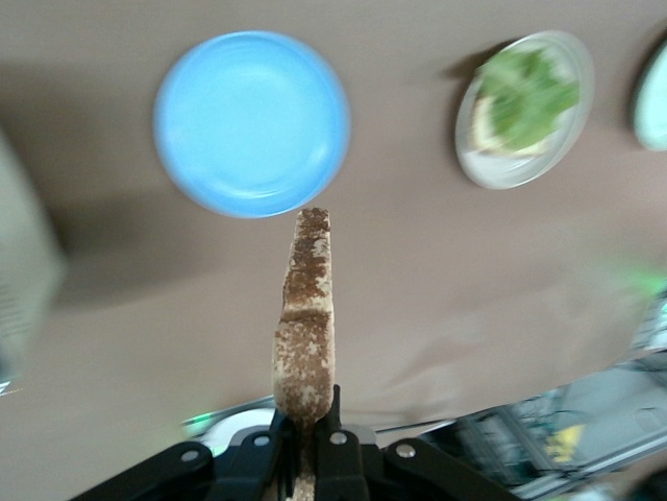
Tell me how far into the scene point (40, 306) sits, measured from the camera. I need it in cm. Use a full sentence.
In this image, the depth of point (40, 306) is roughly 37.8 cm.
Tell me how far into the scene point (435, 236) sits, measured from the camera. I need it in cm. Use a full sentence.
In this image, the depth of point (435, 236) is roughly 62.0 cm.
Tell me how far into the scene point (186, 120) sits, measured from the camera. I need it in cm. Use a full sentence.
In this image, the depth of point (186, 120) is roughly 42.1 cm.
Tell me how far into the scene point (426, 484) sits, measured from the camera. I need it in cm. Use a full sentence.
In this image, the depth of point (426, 484) is roughly 9.6 cm.
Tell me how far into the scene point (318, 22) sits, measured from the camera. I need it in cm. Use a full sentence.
In this image, the depth of point (318, 22) is roughly 42.7 cm.
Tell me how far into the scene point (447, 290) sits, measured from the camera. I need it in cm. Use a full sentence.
In this image, the depth of point (447, 290) is roughly 68.7 cm.
